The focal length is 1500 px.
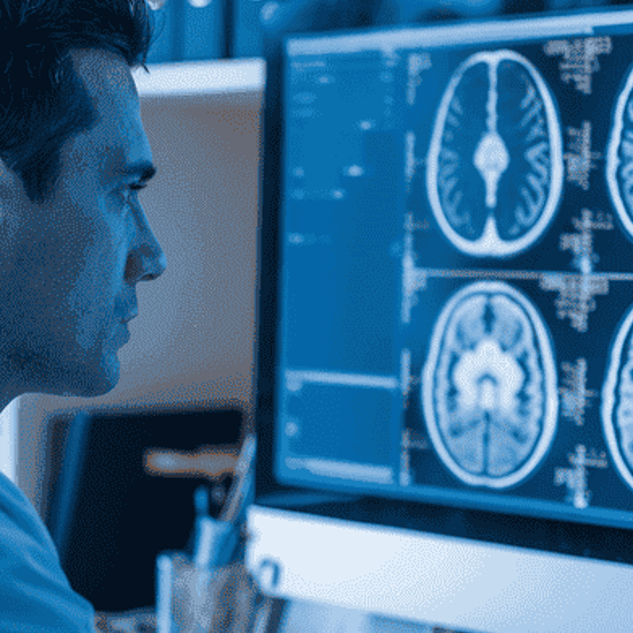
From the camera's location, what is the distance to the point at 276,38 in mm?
1354

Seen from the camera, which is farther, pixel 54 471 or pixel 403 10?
pixel 54 471

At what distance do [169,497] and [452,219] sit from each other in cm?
63

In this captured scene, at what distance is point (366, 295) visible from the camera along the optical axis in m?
1.29

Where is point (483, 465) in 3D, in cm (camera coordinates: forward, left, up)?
(121, -13, -12)

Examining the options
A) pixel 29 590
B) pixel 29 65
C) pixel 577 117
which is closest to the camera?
pixel 29 590

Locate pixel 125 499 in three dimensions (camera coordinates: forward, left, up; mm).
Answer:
(1668, 214, -205)

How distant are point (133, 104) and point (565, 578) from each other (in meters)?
0.50

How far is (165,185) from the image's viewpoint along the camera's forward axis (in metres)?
1.72

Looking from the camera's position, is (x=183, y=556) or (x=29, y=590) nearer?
(x=29, y=590)

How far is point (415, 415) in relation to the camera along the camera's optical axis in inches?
49.6

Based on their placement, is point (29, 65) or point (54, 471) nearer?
point (29, 65)

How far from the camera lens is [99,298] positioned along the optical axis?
2.99 feet

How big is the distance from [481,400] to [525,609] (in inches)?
6.7

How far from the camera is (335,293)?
132cm

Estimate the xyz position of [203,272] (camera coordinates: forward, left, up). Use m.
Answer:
(1.79, 0.14, 0.05)

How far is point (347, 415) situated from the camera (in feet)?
4.28

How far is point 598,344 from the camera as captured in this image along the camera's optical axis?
1151 mm

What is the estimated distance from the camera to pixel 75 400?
1.68m

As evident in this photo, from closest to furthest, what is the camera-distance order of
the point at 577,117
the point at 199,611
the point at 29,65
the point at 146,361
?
the point at 29,65
the point at 577,117
the point at 199,611
the point at 146,361

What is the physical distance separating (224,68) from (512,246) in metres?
0.42

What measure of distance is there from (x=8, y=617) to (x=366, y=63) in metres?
0.76

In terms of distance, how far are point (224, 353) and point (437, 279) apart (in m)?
0.63
